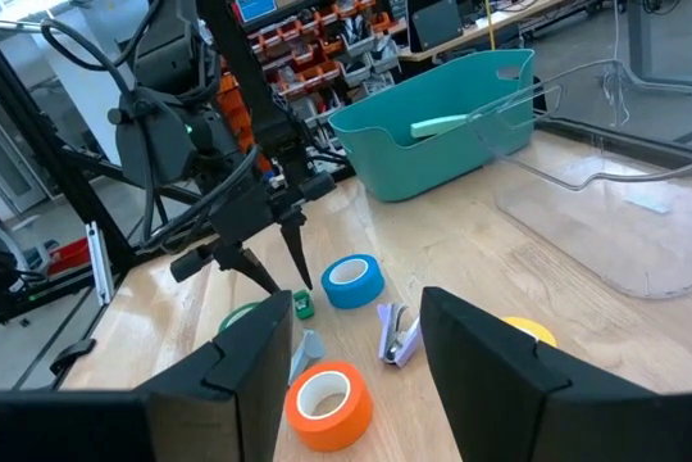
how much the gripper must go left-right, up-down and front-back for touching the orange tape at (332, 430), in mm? Estimate: 0 millimeters left, 168 millimeters down and 121 millimeters forward.
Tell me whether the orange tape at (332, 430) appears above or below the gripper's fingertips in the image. In the image, the orange tape at (332, 430) is below the gripper's fingertips.
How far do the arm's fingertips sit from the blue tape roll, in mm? 311 millimeters in a straight line.
